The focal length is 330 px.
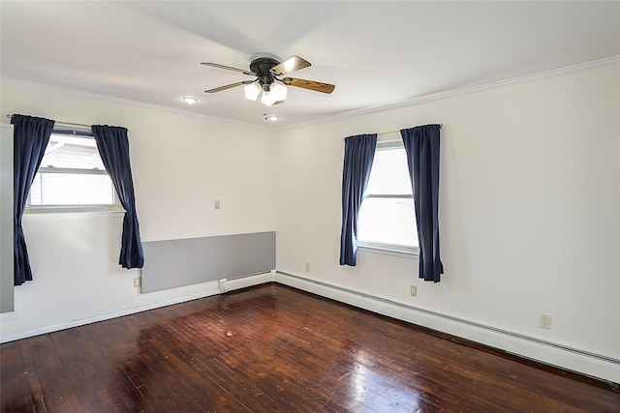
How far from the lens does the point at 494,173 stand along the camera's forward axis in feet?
10.3

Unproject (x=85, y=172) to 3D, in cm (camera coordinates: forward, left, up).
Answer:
(361, 247, 37)

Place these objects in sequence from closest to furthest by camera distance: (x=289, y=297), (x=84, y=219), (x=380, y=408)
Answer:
(x=380, y=408) < (x=84, y=219) < (x=289, y=297)

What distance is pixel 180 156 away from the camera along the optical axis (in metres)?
4.32

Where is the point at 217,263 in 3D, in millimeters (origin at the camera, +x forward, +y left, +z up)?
(4723, 1330, -822)

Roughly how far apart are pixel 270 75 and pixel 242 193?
2.69 m

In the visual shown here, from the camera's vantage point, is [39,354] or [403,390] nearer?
[403,390]

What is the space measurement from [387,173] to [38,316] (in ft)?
13.3

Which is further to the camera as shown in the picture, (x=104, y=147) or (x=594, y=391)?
(x=104, y=147)

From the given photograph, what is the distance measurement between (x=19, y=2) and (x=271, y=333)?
10.5ft

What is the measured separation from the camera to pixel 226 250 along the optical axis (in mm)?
4828

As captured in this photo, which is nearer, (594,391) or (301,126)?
(594,391)

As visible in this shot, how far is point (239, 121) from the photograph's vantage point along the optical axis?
490cm

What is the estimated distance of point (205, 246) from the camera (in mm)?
4590

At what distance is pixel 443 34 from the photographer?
7.17 ft

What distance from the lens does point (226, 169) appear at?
4.80m

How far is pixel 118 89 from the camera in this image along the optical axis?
11.2 ft

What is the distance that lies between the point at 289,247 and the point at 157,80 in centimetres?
301

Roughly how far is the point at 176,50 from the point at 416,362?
319 cm

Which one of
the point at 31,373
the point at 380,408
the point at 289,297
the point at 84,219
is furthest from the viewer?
the point at 289,297

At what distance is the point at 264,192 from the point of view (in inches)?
209

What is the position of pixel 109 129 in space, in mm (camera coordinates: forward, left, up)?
(3646, 2221, 861)

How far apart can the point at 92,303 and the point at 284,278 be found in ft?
8.39
